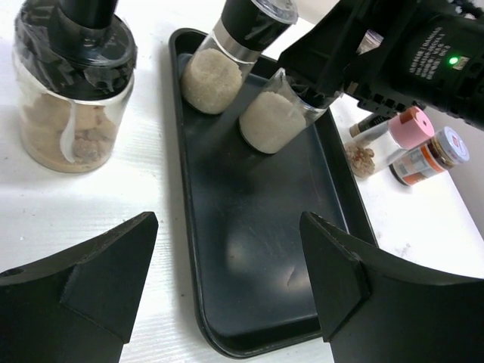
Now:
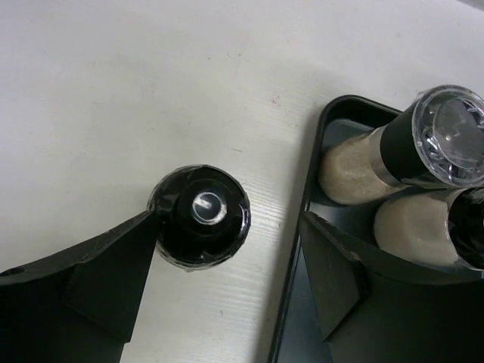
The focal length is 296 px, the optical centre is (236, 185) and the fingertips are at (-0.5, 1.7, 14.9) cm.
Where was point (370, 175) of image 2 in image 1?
[226, 64]
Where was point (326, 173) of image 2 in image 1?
[188, 82]
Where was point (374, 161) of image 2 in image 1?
[226, 44]
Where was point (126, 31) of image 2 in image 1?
out of view
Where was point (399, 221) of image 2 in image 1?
[261, 112]
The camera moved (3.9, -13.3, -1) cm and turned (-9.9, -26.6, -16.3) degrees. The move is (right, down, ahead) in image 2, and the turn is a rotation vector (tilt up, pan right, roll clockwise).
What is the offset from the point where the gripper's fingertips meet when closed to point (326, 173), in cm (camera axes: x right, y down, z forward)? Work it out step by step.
In image 1: (188, 82)
Lens distortion: small
With the camera's turn undone = (188, 82) rotated by (9.9, 26.6, 16.3) degrees = (374, 22)
Parallax in y = 22 - 173 = -151 px
Pixels from centre = 22 - 185 = -163 px
Depth = (focal length * move down - pixels from centre * move ahead) / parallax = (296 * (-13.3) - (-163) * (-1)) / (-151) = (-3936.8 - 163) / (-151) = -4099.8 / (-151) = 27.2 cm
Right of the camera = (x - centre x) * depth / focal length = (326 - 236) * 27.2 / 296 = 8.3 cm
Down from the camera = (y - centre y) * depth / focal length = (173 - 185) * 27.2 / 296 = -1.1 cm
From the fingertips = (right, down, depth) - fingertips = (8.3, -1.1, 27.2) - (-0.5, 1.7, 14.9) = (8.8, -2.8, 12.3) cm
Would the fingertips close on that exact spot? no
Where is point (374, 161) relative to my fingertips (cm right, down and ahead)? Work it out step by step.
In image 1: (226, 44)
Lens distortion: small
With the camera's turn undone = (226, 44) rotated by (9.9, 26.6, 16.3) degrees = (441, -26)
Parallax in y = -26 - 161 = -187 px
Pixels from centre = -26 - 185 = -211 px
Depth = (focal length * move down - pixels from centre * move ahead) / parallax = (296 * (-13.3) - (-211) * (-1)) / (-187) = (-3936.8 - 211) / (-187) = -4147.8 / (-187) = 22.2 cm
Right of the camera: about 10.5 cm
Down from the camera: about -1.8 cm
From the fingertips = (right, down, depth) - fingertips = (10.5, -1.8, 22.2) - (-0.5, 1.7, 14.9) = (11.0, -3.5, 7.3) cm
Would the fingertips close on that exact spot? no
